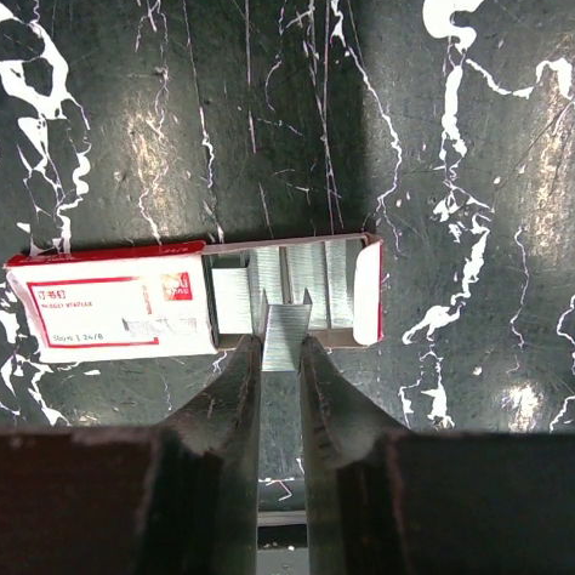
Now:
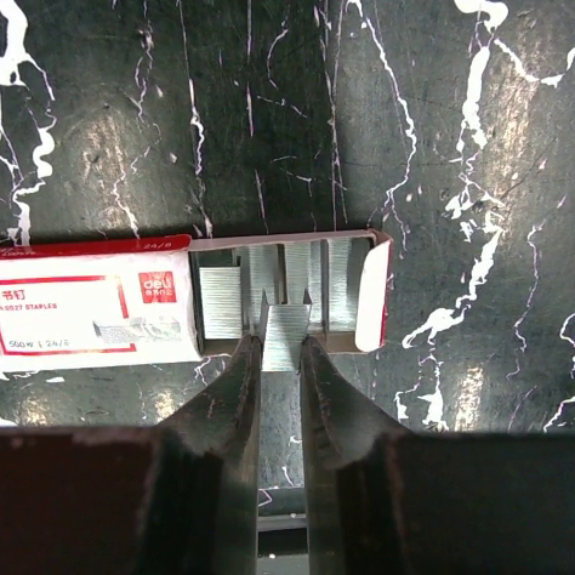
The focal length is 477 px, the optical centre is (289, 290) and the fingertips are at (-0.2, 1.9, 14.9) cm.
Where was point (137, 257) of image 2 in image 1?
[159, 260]
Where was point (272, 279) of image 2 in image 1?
[277, 279]
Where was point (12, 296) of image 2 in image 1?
[55, 296]
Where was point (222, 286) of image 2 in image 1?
[233, 286]
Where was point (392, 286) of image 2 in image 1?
[389, 285]
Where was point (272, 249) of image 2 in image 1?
[276, 251]
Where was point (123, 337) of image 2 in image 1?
[147, 332]
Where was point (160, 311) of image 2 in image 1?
[179, 308]
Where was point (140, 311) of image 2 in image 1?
[161, 308]
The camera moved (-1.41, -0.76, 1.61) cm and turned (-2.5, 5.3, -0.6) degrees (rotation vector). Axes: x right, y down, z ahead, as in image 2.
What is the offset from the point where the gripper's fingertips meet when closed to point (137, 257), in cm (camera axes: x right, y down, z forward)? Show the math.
In image 1: (159, 260)
Lens distortion: small
With the camera's turn undone = (159, 260) rotated by (2.5, -5.3, 0.6) degrees = (110, 236)
Disparity in x = 110 - 137 = -27 px
Pixels from centre = 110 - 289 = -179 px
Depth = (focal length * move right - pixels from centre * move ahead) / disparity = (477 * (-1.41) - (-179) * 1.61) / (-27) = (-672.57 - (-288.19)) / (-27) = -384.38 / (-27) = 14.2 cm
Right of the camera = (x - centre x) * depth / focal length = (137 - 289) * 14.2 / 477 = -4.5 cm
Down from the camera = (y - centre y) * depth / focal length = (257 - 290) * 14.2 / 477 = -1.0 cm
Offset = (right, down, depth) - fingertips = (-4.5, -1.0, 14.2) - (-0.2, 1.9, 14.9) = (-4.3, -2.9, -0.7) cm
Between the fingers? no
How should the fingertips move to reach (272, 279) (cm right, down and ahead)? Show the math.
In image 1: (277, 279)
Lens distortion: small
With the camera's turn undone = (277, 279) rotated by (2.5, -5.3, 0.6) degrees = (233, 258)
Disparity in x = 233 - 272 = -39 px
Pixels from centre = 233 - 289 = -56 px
Depth = (focal length * move right - pixels from centre * move ahead) / disparity = (477 * (-1.41) - (-56) * 1.61) / (-39) = (-672.57 - (-90.16)) / (-39) = -582.41 / (-39) = 14.9 cm
Right of the camera = (x - centre x) * depth / focal length = (272 - 289) * 14.9 / 477 = -0.5 cm
Down from the camera = (y - centre y) * depth / focal length = (279 - 290) * 14.9 / 477 = -0.3 cm
Offset = (right, down, depth) - fingertips = (-0.5, -0.3, 14.9) - (-0.2, 1.9, 14.9) = (-0.3, -2.2, 0.0) cm
Between the fingers? no
